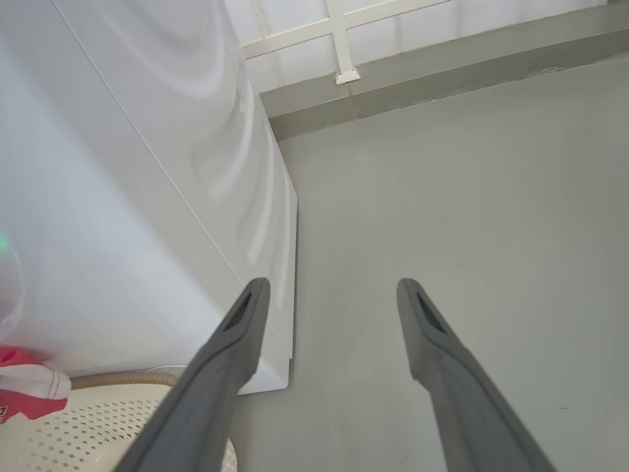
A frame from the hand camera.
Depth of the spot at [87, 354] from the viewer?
0.341 meters.
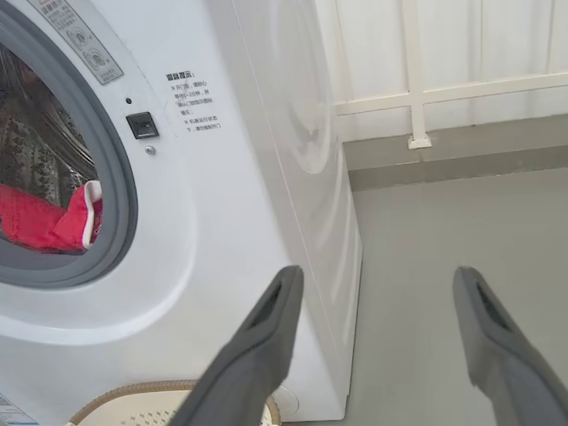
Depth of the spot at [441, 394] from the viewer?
0.546 meters.
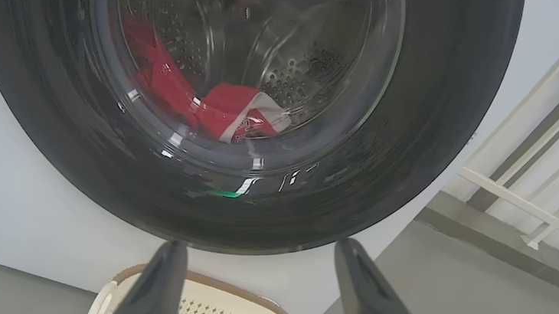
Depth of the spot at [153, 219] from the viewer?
0.478 meters.
